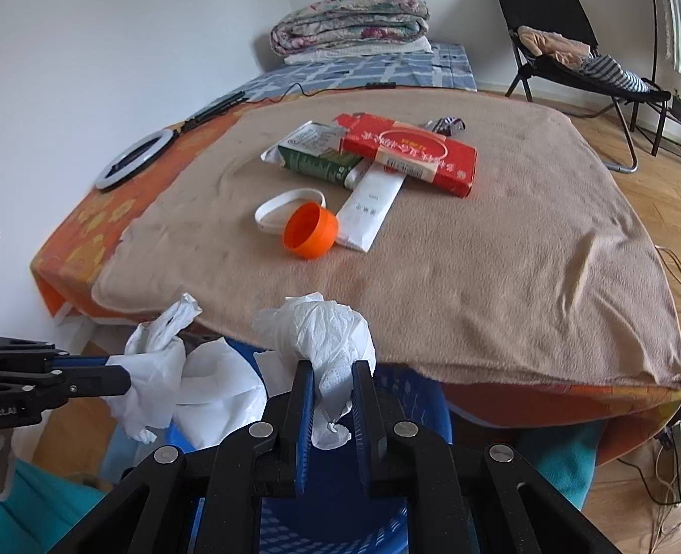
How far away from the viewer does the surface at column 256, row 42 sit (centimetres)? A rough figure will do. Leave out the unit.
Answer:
121
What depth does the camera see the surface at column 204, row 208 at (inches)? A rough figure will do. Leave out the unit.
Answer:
14
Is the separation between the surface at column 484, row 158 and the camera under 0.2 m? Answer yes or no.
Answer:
no
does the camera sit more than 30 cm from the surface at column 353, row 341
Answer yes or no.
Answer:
no
